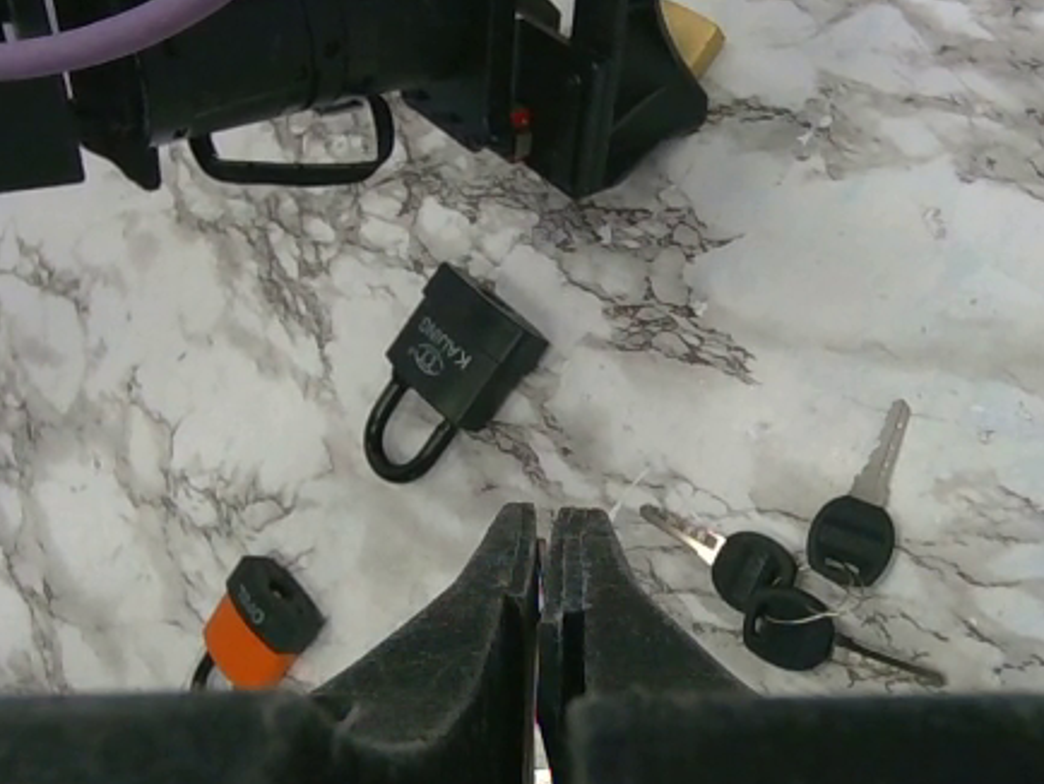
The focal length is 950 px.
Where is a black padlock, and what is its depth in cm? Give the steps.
Position in the image: (465, 347)
Edge pixels: (390, 352), (487, 423)
Apparent span = √((487 − 390)² + (423 − 352)²) = 120 px
True span ≈ 5.0 cm
Distance from the camera = focal length × true span ÷ apparent span = 950 × 5.0 ÷ 120 = 39.6 cm
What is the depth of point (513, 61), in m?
0.31
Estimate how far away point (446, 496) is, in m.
0.39
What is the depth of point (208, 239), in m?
0.50
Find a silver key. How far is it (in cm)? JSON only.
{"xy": [872, 486], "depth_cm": 31.2}
